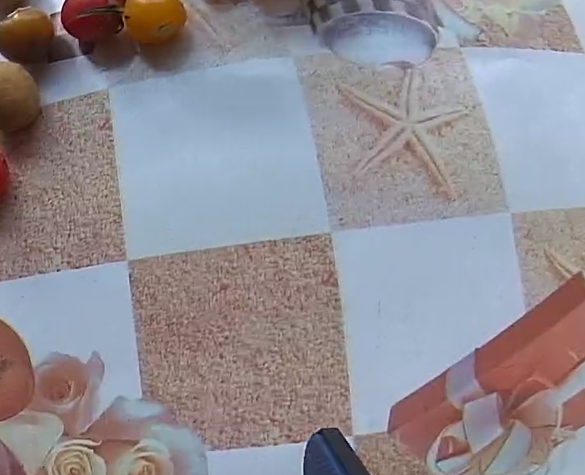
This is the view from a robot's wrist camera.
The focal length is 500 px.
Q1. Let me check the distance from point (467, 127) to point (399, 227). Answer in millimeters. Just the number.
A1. 47

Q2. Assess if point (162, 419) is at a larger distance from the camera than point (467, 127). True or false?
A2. False.

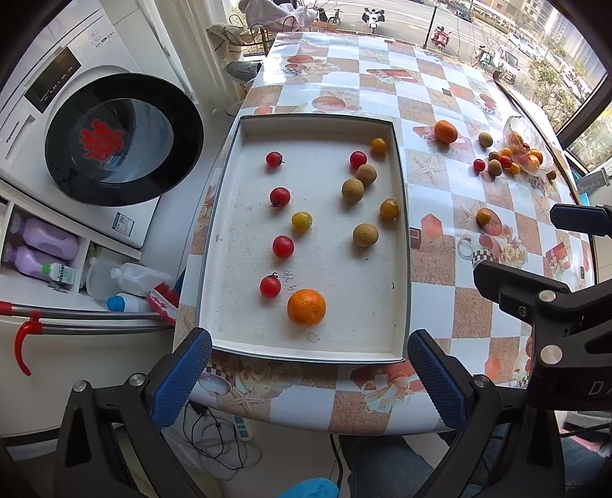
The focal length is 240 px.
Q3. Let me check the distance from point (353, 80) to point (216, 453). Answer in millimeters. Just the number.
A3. 1255

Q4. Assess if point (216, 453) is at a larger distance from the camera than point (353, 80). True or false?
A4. True.

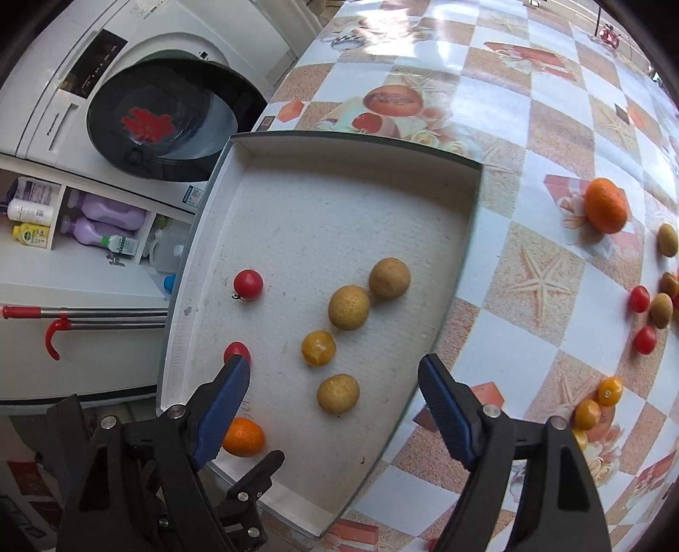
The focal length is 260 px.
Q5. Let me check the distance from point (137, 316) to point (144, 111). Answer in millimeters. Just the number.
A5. 437

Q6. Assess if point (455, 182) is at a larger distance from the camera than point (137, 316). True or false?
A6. False.

